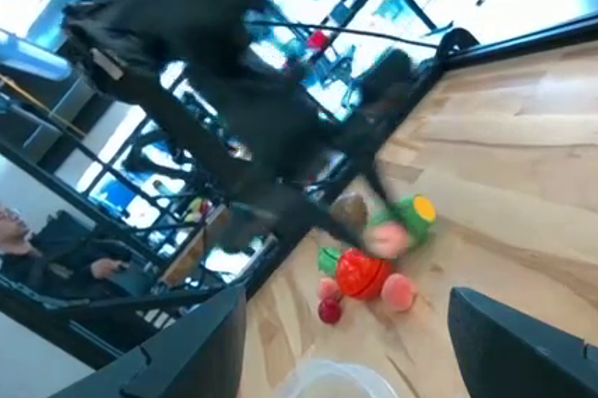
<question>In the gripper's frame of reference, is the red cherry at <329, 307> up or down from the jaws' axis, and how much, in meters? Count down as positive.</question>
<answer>0.198</answer>
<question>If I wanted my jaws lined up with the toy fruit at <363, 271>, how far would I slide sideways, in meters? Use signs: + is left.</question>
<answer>-0.035</answer>
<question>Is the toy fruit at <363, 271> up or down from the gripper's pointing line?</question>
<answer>down</answer>
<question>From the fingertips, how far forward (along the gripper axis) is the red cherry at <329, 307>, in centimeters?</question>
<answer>33.4</answer>
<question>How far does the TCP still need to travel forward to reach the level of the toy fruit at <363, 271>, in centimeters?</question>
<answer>30.3</answer>
